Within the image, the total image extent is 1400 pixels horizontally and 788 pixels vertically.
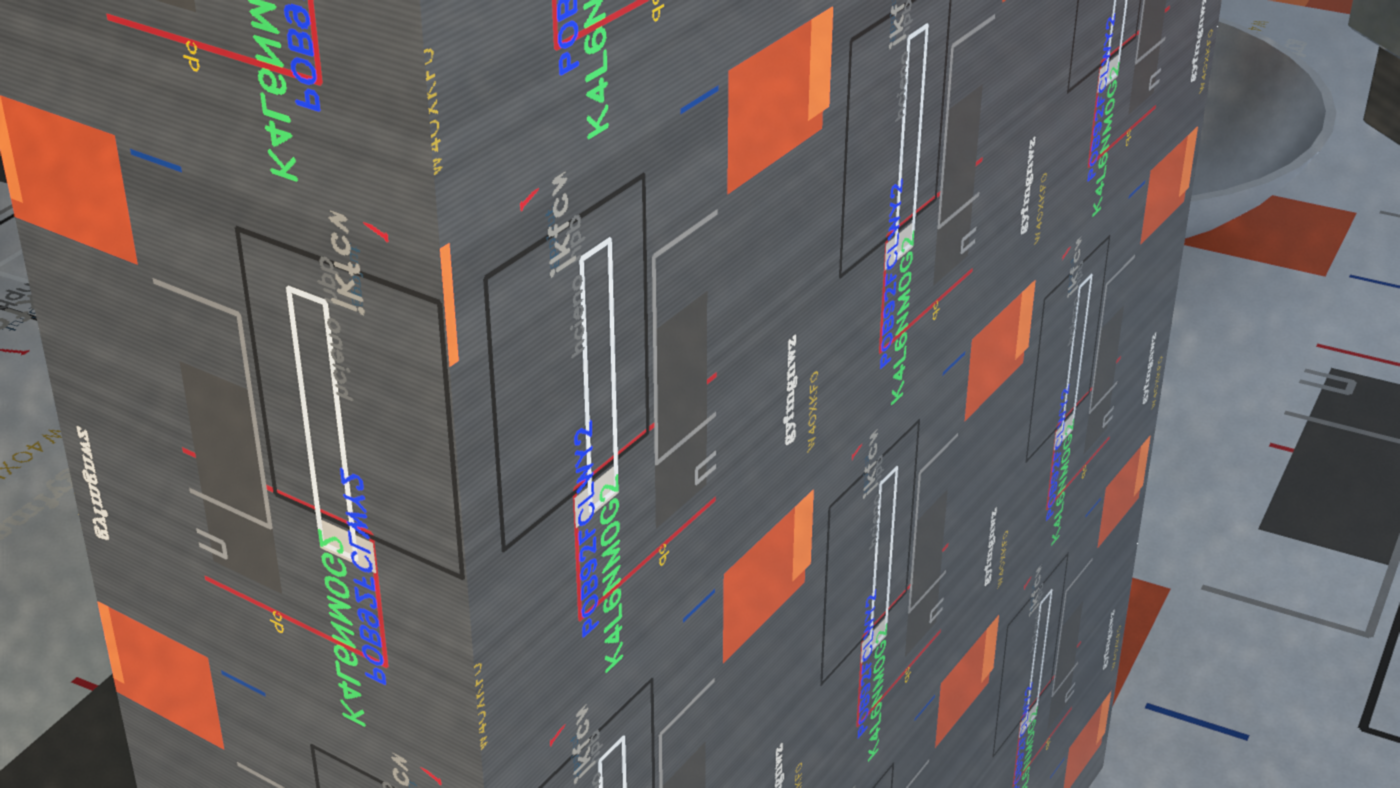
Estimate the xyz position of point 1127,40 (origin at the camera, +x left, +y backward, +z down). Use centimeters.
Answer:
(-6.0, -27.5, -5.0)

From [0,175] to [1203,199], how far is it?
0.37 metres

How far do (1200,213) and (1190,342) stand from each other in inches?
1.39

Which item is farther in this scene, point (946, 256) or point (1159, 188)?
point (1159, 188)

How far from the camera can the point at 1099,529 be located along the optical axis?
34.0 centimetres

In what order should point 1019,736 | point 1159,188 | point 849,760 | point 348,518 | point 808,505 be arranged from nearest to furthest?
point 348,518
point 808,505
point 849,760
point 1159,188
point 1019,736

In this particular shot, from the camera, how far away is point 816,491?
23.2 cm

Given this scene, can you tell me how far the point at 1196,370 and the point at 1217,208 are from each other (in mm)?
46

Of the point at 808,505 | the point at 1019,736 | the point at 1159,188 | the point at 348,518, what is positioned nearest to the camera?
the point at 348,518

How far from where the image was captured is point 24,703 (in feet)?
1.35

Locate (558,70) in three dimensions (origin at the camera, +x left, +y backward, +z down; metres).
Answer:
(0.012, -0.161, -0.027)

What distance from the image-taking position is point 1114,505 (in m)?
0.34

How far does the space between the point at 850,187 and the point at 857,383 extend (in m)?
0.03

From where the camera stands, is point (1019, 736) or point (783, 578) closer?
point (783, 578)

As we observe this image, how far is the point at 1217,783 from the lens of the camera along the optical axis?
1.289 ft

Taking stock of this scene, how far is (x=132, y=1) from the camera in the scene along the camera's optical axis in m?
0.16

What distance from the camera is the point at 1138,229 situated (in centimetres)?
30.6

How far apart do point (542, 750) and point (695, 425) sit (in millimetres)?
36

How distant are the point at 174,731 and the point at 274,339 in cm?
6.5

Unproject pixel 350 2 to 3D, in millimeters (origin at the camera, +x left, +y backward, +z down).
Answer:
(27, -148, -30)

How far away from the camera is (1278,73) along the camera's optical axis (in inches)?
24.01

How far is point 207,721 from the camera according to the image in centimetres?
21.2
